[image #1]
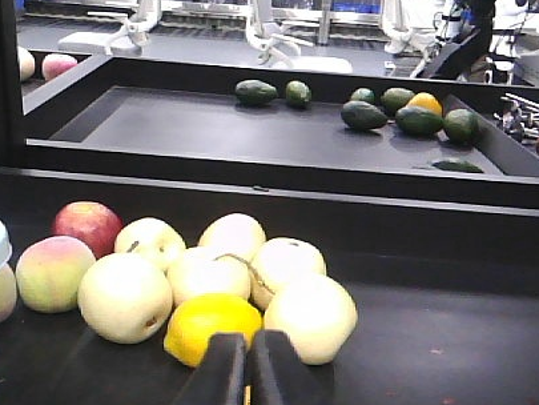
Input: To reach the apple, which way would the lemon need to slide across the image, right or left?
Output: left
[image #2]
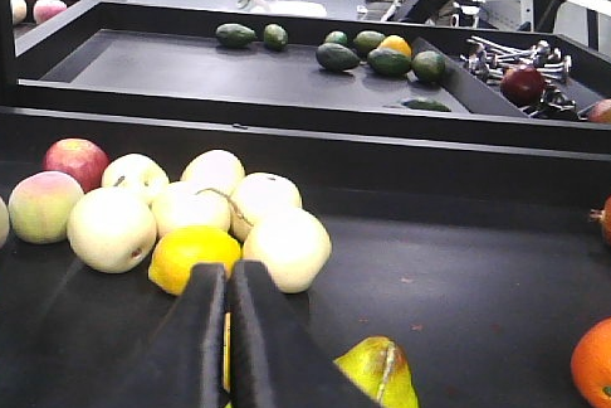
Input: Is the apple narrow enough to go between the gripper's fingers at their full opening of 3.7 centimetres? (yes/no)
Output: no
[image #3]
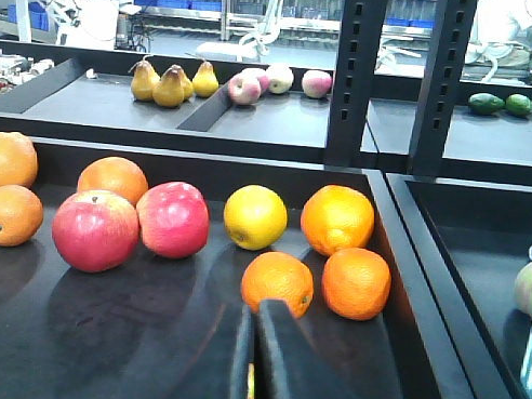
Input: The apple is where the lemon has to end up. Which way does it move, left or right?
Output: left
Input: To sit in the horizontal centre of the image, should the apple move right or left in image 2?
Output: right
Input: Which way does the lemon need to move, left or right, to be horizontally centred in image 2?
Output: right
